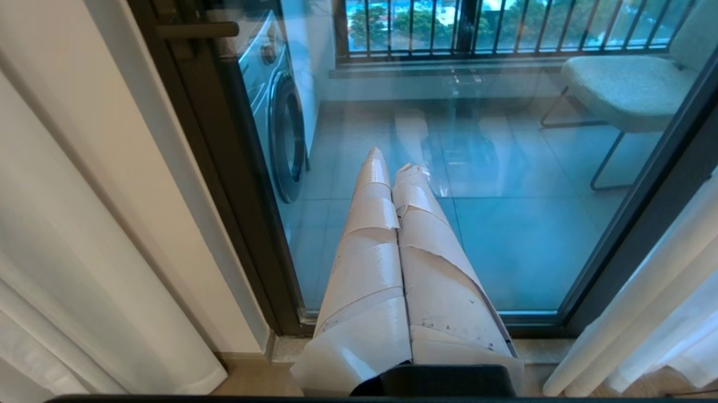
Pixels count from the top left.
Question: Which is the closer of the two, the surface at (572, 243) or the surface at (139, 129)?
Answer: surface at (139, 129)

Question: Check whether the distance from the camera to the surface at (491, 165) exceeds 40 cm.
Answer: Yes

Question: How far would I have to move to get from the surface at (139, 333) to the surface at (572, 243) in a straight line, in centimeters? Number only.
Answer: 110.1

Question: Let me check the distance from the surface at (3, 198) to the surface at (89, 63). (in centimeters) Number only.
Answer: 25.9

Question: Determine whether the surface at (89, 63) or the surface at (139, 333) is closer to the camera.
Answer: surface at (89, 63)

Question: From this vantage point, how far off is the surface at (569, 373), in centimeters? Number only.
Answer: 97.2

